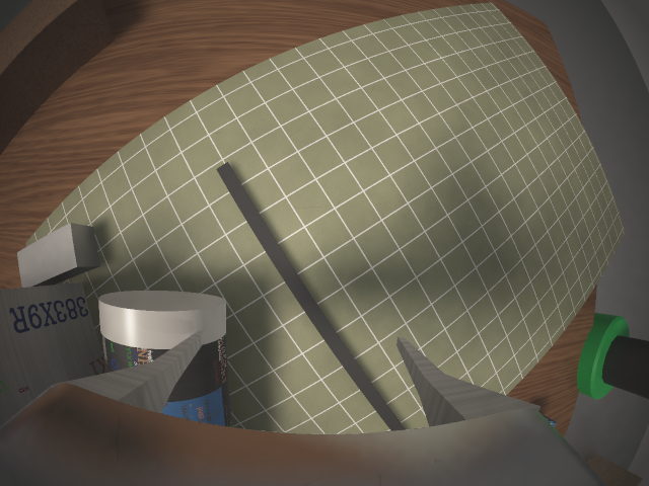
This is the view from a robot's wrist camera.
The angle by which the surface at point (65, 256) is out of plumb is 90°.
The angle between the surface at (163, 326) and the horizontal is 26°.
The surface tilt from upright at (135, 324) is 84°.
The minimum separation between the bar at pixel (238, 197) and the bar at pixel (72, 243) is 0.10 m.
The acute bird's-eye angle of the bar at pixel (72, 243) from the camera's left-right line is 17°.
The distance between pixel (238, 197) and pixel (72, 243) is 0.11 m.
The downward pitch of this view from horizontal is 83°.
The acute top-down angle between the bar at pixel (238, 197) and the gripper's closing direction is 56°.
